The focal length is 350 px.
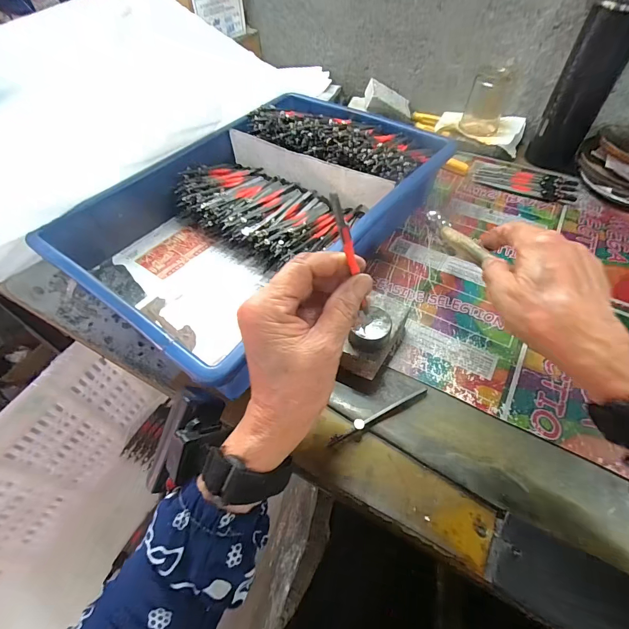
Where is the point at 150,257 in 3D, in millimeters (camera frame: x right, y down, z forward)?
(-201, -70, 422)

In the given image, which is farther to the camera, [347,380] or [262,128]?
[262,128]

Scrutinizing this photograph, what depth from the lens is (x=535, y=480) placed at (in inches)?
10.49

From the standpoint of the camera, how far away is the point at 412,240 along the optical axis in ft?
1.441

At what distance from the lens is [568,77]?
451 mm

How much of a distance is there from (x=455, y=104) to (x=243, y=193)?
1.380ft

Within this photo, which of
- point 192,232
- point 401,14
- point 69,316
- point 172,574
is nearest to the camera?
point 172,574

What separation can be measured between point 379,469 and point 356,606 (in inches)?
7.91

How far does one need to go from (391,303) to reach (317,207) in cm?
16.9

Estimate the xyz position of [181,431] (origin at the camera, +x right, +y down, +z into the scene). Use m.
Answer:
(-0.088, 0.077, 0.229)

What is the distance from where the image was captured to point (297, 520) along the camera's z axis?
19.29 inches

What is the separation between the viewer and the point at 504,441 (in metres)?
0.285

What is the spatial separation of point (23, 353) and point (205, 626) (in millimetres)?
1171

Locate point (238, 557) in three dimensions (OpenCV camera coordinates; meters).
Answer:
(-0.046, 0.146, 0.207)

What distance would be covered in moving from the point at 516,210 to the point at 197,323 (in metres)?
0.433

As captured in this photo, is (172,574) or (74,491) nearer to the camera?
(172,574)

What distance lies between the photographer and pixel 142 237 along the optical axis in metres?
0.445

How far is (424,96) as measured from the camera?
612mm

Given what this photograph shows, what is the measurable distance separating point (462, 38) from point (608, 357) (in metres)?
0.563

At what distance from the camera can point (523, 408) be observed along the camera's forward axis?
0.303 metres

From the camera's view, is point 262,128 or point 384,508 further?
point 262,128

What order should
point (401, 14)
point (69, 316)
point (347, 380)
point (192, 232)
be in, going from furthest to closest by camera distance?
1. point (401, 14)
2. point (192, 232)
3. point (69, 316)
4. point (347, 380)

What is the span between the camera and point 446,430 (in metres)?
0.292
